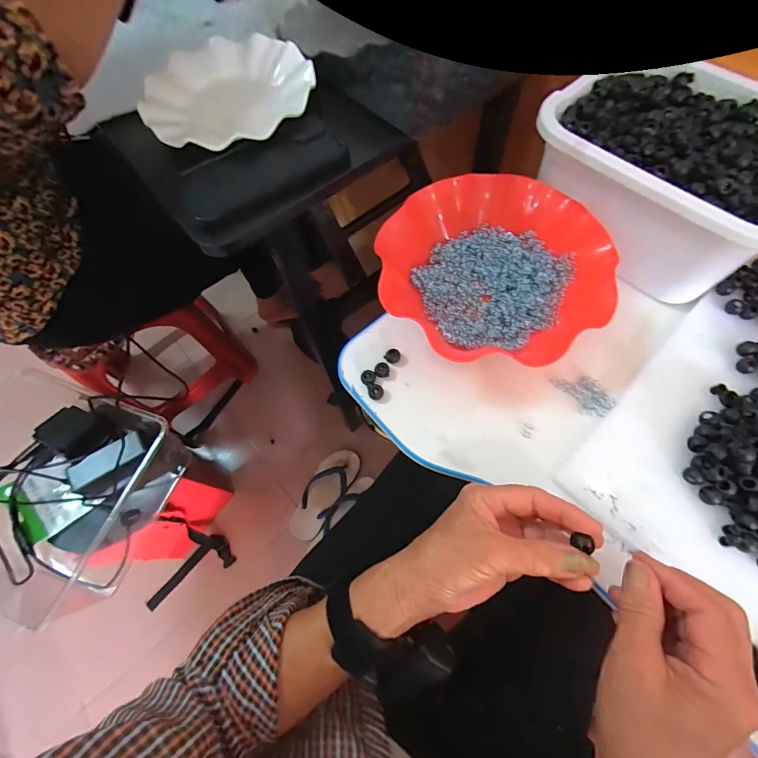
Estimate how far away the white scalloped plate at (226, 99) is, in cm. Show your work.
Endpoints: (137, 112), (314, 68)
True span ≈ 19.9 cm
Span in the image = √((314 − 137)² + (112 − 68)²) = 182 px
Focal length ≈ 380 px
Depth = focal length × true span ÷ span in the image = 380 × 19.9 ÷ 182 = 41.5 cm
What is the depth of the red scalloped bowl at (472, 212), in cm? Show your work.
Endpoints: (375, 253), (617, 253)
True span ≈ 25.5 cm
Span in the image = 617 − 375 = 242 px
Depth = focal length × true span ÷ span in the image = 380 × 25.5 ÷ 242 = 40.0 cm
